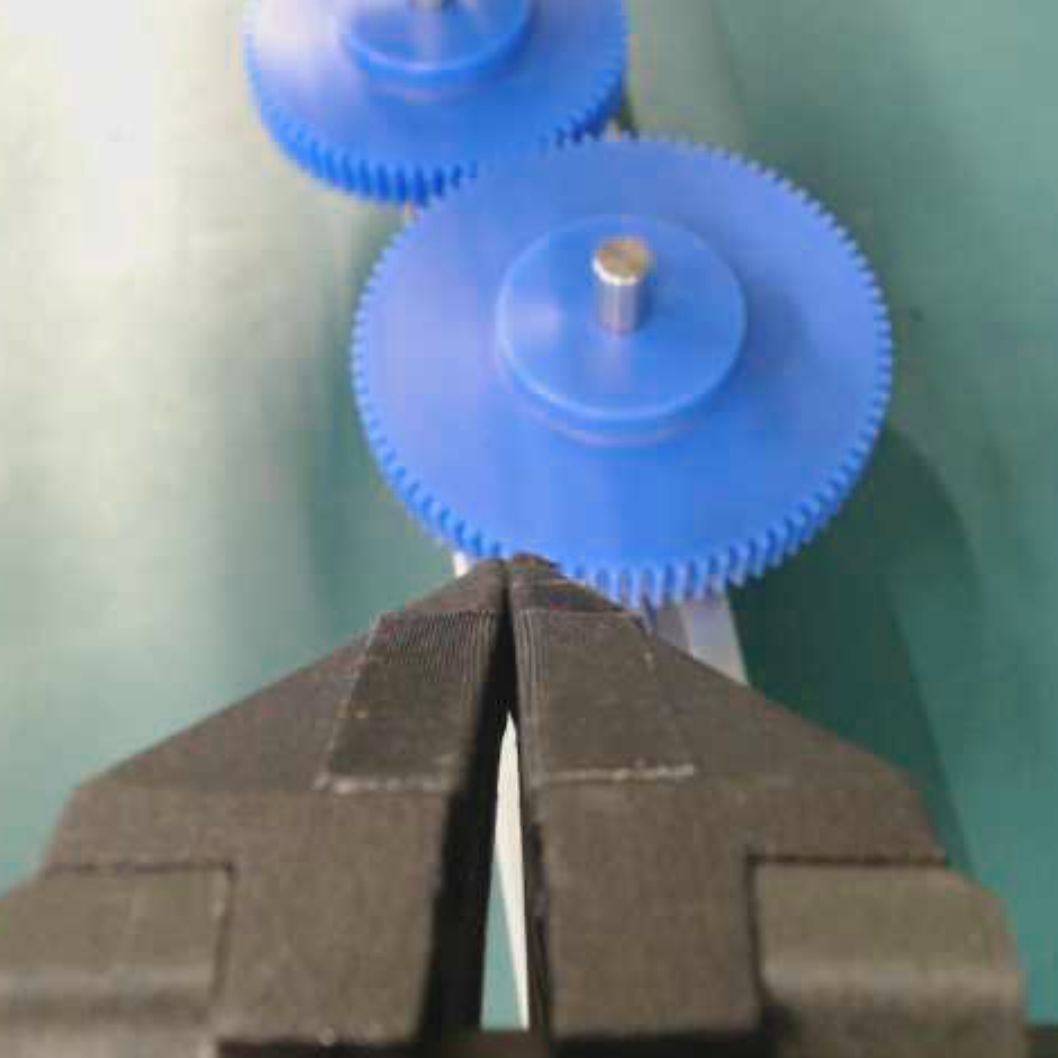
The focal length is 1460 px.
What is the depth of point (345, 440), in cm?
37.7
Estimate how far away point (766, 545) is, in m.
0.30
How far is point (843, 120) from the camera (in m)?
0.42
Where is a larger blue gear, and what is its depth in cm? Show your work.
Location: (667, 458)
Edges: (370, 284), (874, 439)
Apparent size = √((874 − 370)² + (439 − 284)²) = 527 px
True size ≈ 11.7 cm
Distance = focal length × true size / apparent size = 1460 × 11.7 / 527 = 32.4 cm
